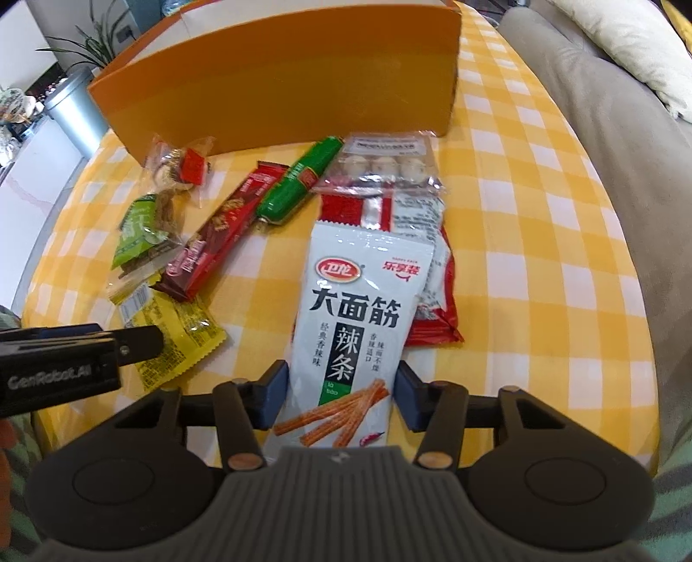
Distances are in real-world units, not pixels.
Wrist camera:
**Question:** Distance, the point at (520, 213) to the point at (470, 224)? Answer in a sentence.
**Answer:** The real-world distance between the point at (520, 213) and the point at (470, 224) is approximately 1.6 inches.

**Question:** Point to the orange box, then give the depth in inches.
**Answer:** (281, 87), 7.7 inches

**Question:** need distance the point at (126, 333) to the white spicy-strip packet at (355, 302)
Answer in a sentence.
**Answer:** The estimated distance from the white spicy-strip packet at (355, 302) to the point at (126, 333) is 4.4 inches.

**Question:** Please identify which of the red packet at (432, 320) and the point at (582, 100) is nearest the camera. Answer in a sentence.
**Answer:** Comparing the red packet at (432, 320) and the point at (582, 100), the smaller distance from the camera belongs to the red packet at (432, 320).

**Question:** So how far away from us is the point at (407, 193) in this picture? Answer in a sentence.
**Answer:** The point at (407, 193) lies at roughly 7.1 inches from the camera.

